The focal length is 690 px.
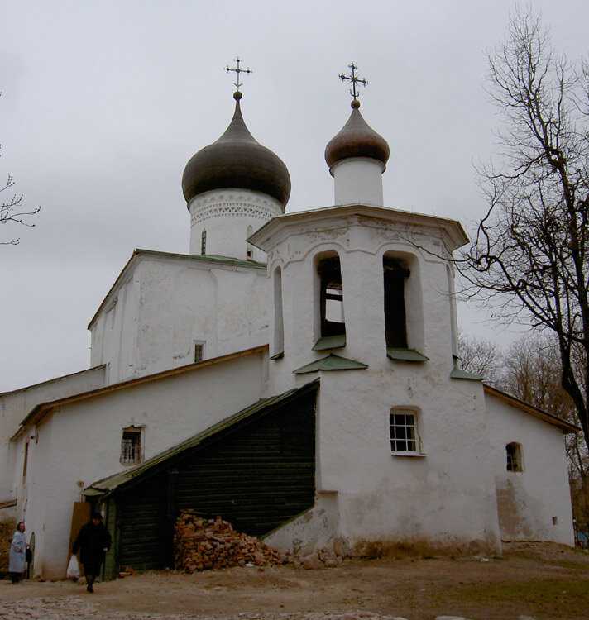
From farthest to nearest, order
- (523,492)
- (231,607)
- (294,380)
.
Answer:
1. (523,492)
2. (294,380)
3. (231,607)

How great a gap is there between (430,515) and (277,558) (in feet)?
9.03

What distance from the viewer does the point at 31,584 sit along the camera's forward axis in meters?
10.4

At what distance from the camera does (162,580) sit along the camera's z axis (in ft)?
30.5

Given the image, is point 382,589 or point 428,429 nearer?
point 382,589

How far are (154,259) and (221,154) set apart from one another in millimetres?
4351

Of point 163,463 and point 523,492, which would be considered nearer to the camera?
point 163,463

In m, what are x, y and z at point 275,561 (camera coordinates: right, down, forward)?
(-0.30, 3.87, 10.59)

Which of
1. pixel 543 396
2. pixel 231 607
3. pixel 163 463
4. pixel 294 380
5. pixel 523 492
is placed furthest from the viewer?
pixel 543 396

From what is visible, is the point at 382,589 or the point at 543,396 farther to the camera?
the point at 543,396

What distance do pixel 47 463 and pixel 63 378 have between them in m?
7.51

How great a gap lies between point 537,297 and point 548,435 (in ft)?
27.5

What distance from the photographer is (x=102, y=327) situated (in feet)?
70.8

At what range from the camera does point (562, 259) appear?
8328 mm

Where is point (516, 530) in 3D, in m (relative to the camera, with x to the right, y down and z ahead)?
(4.76, 4.72, 14.77)

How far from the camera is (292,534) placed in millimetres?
11156

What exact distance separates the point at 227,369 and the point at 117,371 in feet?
18.3

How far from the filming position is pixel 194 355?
57.0 ft

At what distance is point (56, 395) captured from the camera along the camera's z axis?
749 inches

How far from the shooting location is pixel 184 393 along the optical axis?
13.5 metres

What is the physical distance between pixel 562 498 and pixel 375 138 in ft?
30.0

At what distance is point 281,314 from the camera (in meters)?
13.9

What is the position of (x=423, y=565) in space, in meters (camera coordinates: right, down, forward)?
(1.99, 3.92, 10.59)
